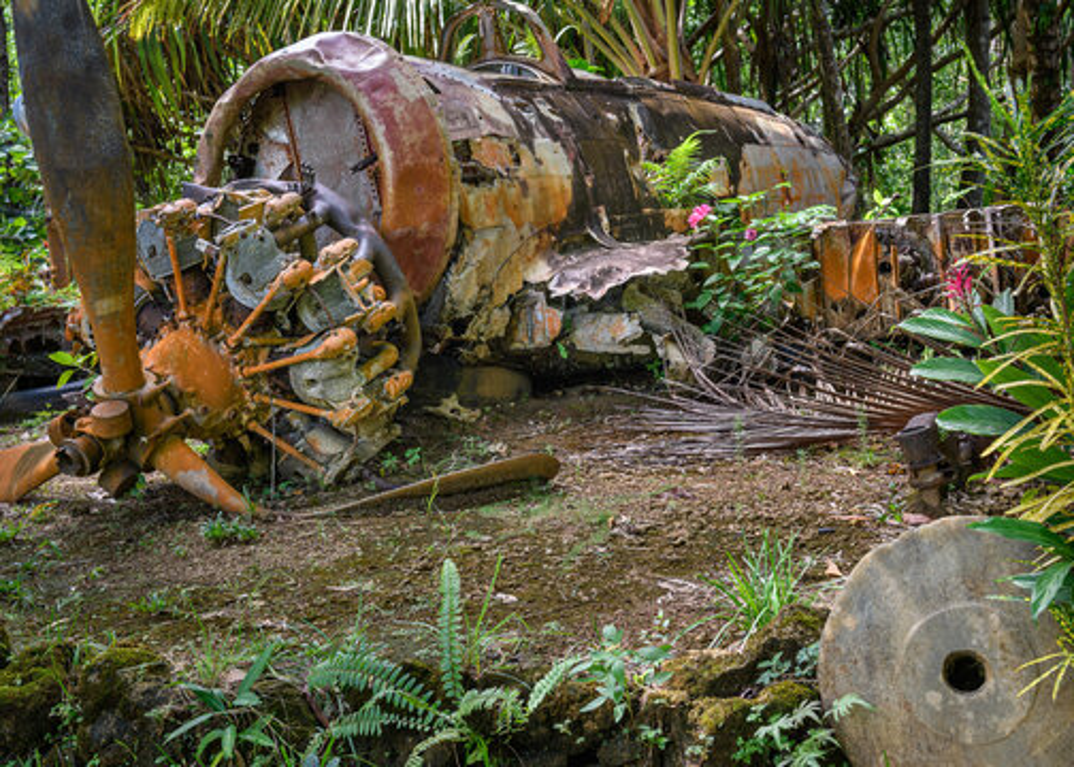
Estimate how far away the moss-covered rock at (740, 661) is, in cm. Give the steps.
Edges: (663, 687), (827, 613)
Real span ≈ 33.3 cm
Apparent span = √((827 - 663)² + (687 - 613)²) = 180 px
Focal length ≈ 990 px
Distance from the camera = focal length × real span / apparent span = 990 × 33.3 / 180 = 183.2 cm
